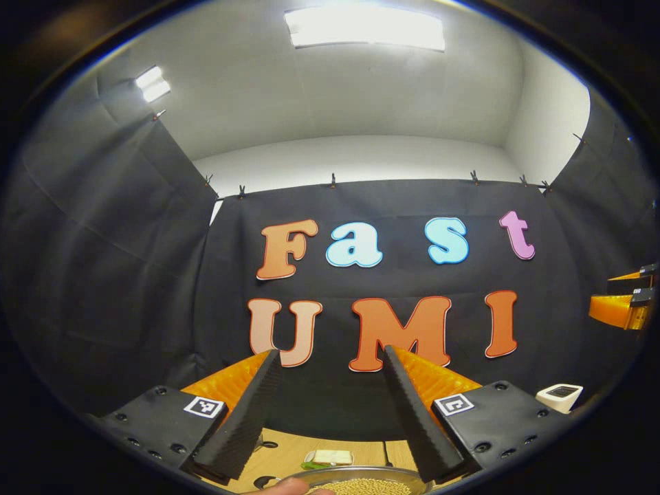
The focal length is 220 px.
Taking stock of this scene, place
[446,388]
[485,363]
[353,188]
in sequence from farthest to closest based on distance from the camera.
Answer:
[353,188]
[485,363]
[446,388]

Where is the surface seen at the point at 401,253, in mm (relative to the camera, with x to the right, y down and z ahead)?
(268, 25, 786)

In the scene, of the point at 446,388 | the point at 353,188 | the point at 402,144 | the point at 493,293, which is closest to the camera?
the point at 446,388

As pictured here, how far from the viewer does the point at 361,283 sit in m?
0.747

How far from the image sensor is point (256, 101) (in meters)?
1.672

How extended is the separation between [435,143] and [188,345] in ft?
10.073

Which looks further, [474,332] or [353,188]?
[353,188]

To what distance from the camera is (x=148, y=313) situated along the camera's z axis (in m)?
0.498

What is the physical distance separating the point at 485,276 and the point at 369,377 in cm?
56.9

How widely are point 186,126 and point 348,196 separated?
235.9cm

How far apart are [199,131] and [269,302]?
8.420 ft

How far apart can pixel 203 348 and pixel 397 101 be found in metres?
2.751

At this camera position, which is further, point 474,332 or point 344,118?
point 344,118

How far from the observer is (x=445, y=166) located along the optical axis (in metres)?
1.977

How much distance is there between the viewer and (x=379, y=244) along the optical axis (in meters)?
0.831

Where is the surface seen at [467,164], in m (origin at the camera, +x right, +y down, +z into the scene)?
(1.572, -1.073, 1.944)

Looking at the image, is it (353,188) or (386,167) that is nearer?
(353,188)

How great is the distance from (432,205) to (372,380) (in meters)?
0.834

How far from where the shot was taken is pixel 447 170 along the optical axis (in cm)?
193.8

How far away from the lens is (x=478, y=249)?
28.09 inches

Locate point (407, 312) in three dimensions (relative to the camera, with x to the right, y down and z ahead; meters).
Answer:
(0.252, 0.239, 0.647)

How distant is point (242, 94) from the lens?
152.6 centimetres

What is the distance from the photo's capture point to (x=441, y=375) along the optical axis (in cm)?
9.0
